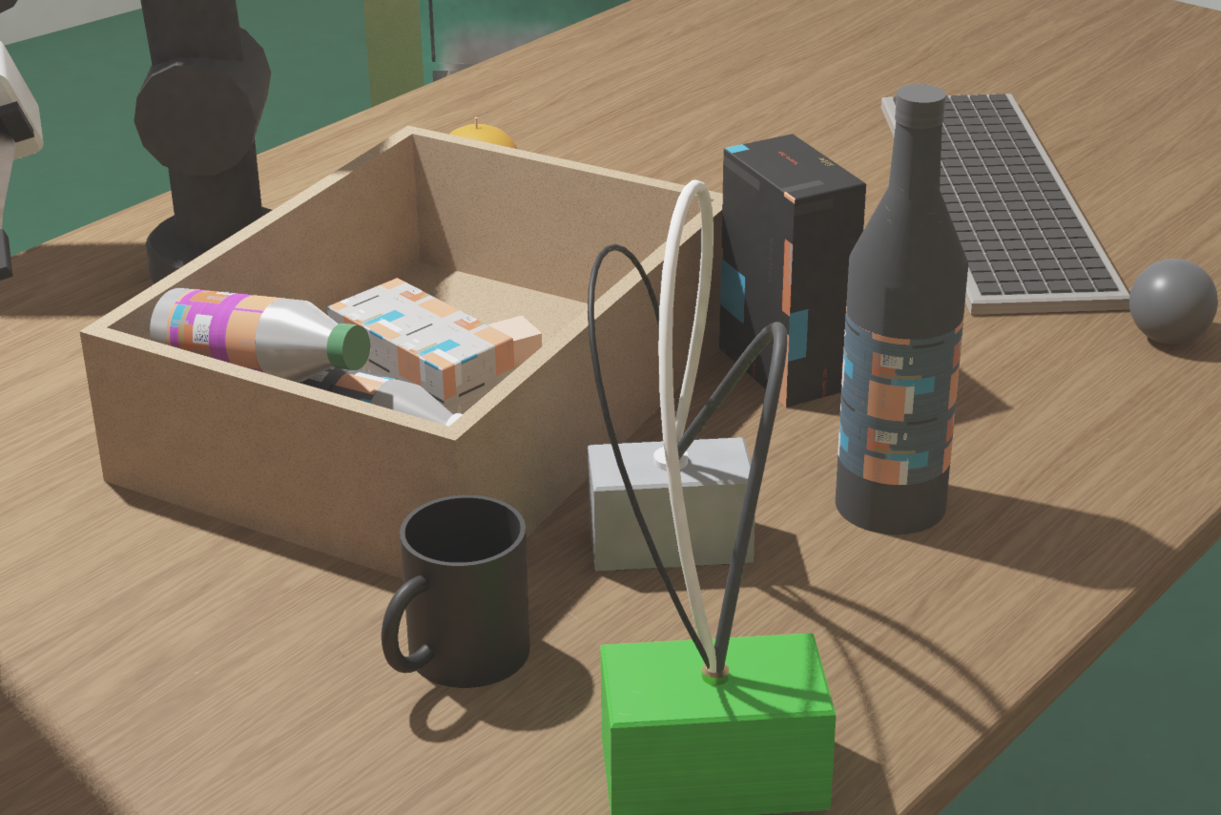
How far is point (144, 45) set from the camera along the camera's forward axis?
466.6 centimetres

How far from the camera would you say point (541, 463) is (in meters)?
1.350

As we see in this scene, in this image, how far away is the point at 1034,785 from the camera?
8.061 feet

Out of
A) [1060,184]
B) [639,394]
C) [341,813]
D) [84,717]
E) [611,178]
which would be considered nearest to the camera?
[341,813]

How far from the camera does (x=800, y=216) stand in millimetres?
1423

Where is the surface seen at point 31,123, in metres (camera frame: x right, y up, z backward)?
(-0.269, 0.132, -0.937)

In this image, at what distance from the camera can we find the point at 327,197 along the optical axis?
1562 mm

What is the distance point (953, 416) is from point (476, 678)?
14.41 inches

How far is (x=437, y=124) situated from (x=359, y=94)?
2.485 m

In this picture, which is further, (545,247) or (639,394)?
(545,247)

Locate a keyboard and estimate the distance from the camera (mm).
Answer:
(1016,216), 1742 mm

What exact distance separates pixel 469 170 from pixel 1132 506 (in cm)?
59.6

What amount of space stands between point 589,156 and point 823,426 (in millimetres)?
522

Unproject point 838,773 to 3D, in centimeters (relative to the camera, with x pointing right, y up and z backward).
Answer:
(13.0, -20.9, -115.0)

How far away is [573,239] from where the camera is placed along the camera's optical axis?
5.303 ft

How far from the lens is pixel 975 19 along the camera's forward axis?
221.2 cm

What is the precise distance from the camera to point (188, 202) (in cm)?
163.6

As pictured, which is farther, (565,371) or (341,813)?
(565,371)

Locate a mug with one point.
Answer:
[461, 600]
